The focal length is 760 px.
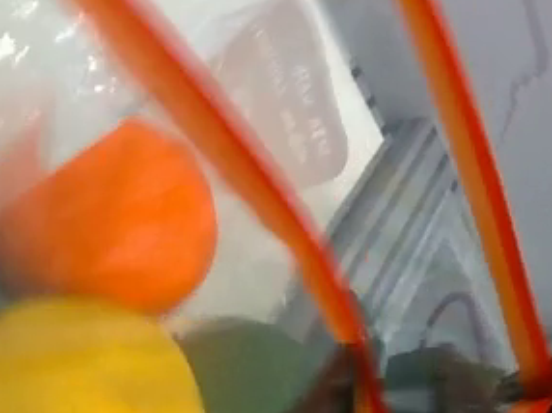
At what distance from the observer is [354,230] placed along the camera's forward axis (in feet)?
1.945

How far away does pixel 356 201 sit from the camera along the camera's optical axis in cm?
60.4

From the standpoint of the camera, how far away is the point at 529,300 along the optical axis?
0.705 feet

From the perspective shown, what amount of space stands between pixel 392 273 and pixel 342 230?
0.066 meters

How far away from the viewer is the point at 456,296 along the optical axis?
699 mm

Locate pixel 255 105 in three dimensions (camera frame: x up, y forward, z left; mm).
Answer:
(67, 521, 12)

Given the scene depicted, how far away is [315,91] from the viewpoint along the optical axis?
576 millimetres

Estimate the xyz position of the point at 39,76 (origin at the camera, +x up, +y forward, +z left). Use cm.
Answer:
(6.2, 39.7, 11.3)

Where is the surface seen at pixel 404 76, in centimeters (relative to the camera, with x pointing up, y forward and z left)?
(11.4, 66.7, -11.4)

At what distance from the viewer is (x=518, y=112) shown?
0.635 m

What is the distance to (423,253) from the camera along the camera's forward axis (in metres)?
0.659

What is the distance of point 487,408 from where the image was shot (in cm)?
10.3

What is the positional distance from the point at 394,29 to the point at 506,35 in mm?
95

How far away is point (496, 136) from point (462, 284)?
0.148 meters

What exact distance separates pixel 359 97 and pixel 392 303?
0.561 ft

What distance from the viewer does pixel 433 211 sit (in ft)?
2.228

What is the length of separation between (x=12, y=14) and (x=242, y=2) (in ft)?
0.555
